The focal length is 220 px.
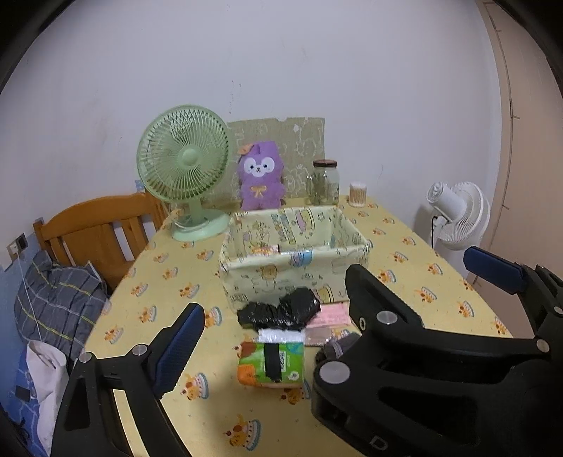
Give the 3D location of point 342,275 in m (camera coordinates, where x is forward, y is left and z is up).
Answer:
(0.284, -0.079, -0.041)

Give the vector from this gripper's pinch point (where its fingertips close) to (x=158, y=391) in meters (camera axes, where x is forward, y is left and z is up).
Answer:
(-0.072, 0.048, -0.021)

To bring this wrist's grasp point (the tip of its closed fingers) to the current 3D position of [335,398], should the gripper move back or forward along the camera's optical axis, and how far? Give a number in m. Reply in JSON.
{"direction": "back", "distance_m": 0.087}

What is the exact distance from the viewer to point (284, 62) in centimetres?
50.7

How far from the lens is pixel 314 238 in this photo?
0.413 meters

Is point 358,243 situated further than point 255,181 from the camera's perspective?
No

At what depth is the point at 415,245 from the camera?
1.437 feet

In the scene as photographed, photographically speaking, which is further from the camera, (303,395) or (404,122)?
(404,122)

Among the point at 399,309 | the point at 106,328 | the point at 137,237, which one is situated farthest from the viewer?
the point at 137,237

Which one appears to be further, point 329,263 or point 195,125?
point 195,125

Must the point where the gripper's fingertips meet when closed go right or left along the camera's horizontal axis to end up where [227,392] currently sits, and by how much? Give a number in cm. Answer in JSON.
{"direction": "left", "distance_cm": 6.3}

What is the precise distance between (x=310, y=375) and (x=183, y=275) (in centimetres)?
30.2

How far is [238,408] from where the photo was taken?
0.592 feet

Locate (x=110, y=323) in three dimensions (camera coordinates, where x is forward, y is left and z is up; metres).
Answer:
(0.269, 0.303, -0.136)

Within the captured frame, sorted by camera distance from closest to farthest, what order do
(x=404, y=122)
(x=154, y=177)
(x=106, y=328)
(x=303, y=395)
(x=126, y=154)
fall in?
(x=303, y=395)
(x=106, y=328)
(x=154, y=177)
(x=126, y=154)
(x=404, y=122)

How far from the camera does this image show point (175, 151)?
368 mm

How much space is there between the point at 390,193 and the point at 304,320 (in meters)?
0.723

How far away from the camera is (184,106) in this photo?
338mm

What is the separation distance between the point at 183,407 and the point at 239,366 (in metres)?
0.088

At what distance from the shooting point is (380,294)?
0.253 feet

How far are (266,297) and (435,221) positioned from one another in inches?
29.03

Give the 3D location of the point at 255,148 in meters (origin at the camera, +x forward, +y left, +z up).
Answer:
(0.617, 0.087, 0.298)

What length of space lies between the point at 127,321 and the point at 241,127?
0.615 meters

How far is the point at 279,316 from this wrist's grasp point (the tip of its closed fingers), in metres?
0.134

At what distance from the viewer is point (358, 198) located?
644mm

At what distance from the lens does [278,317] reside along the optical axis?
0.253 m

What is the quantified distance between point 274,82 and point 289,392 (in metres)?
0.759
